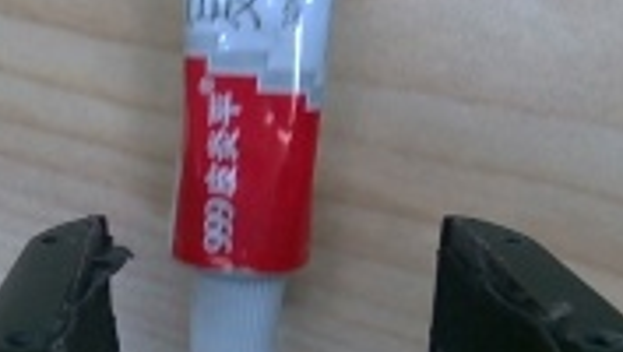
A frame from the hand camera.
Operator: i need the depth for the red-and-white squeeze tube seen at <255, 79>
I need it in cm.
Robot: 10.3 cm
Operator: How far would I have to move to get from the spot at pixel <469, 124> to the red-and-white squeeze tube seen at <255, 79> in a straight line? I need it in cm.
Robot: 4.1 cm
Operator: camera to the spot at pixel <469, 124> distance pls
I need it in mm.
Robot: 127 mm
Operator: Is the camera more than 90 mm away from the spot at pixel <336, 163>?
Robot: yes
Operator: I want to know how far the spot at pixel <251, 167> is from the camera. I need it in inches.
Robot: 4.1 in
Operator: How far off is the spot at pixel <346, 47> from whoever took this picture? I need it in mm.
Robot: 122 mm
